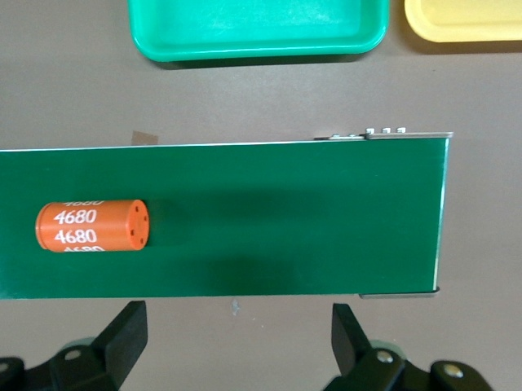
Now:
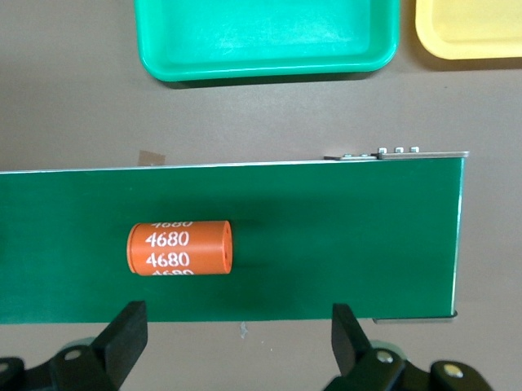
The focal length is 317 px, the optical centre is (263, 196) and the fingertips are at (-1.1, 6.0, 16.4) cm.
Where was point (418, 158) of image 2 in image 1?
[404, 138]
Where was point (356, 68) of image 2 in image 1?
[346, 49]
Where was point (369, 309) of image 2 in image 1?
[354, 286]
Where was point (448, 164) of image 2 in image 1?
[432, 144]
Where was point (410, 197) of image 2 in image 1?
[395, 176]
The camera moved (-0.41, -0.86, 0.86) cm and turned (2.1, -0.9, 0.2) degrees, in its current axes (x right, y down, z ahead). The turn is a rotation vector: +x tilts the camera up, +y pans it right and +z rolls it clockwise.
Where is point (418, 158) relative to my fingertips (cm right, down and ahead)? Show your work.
Match in image 1: (404, 138)
Lens distortion: small
Without the rotation = (404, 138) rotated by (-2.1, 0.9, -0.2) degrees = (409, 149)
Disparity in x = 409 - 418 = -9 px, too small to triangulate
Depth: about 27.1 cm
Right of the camera: about 13.4 cm
Down from the camera: about -3.3 cm
From the fingertips = (right, down, depth) - fingertips = (13.4, -3.3, 27.1) - (-1.1, 6.0, 16.4) = (14.5, -9.3, 10.7) cm
Is that point where the fingertips would close? no
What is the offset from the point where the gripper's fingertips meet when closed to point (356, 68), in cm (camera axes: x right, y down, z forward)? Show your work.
Match in image 1: (346, 49)
Lens distortion: small
Without the rotation = (346, 49) rotated by (-2.1, 0.9, -0.2) degrees = (349, 62)
Disparity in x = 349 - 356 = -7 px, too small to triangulate
Depth: about 30.3 cm
Right of the camera: about 9.0 cm
Down from the camera: about -12.5 cm
From the fingertips = (right, down, depth) - fingertips = (9.0, -12.5, 30.3) - (-1.1, 6.0, 16.4) = (10.1, -18.5, 13.9) cm
Is that point where the fingertips would close? no
